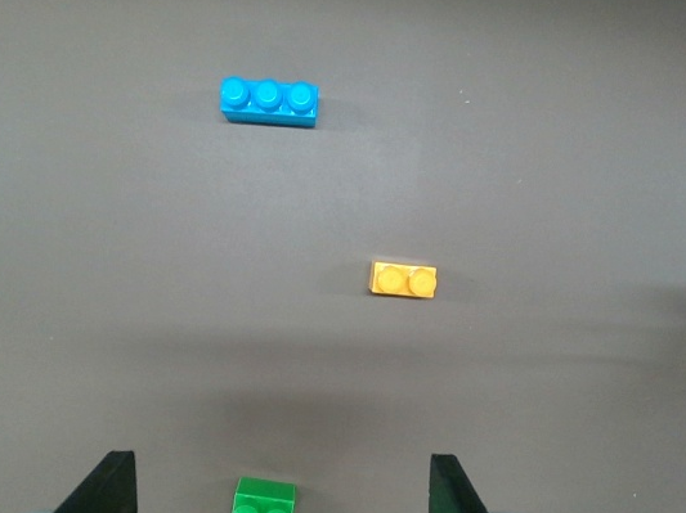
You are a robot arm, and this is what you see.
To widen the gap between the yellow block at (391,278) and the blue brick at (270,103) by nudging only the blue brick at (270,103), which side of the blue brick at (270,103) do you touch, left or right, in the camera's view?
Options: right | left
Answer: right
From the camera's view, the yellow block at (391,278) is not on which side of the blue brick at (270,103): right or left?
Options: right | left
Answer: left
